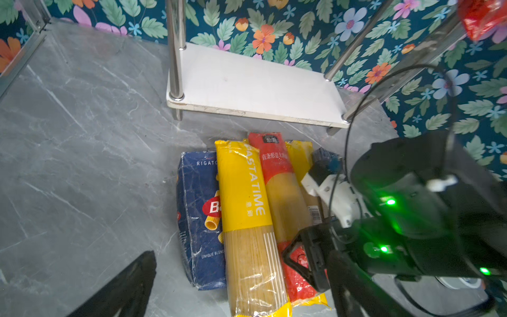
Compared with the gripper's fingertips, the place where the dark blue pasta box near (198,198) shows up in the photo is higher.
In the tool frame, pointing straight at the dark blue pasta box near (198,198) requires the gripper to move down.
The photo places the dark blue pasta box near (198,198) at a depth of 29.3 centimeters.
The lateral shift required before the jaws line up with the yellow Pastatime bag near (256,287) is 1.9 centimeters to the right.
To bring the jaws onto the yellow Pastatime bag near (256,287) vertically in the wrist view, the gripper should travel 16.3 centimeters down.
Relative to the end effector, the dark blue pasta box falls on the left.
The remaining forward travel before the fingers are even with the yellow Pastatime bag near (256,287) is 8.0 centimeters.
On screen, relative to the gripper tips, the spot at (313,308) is lower.
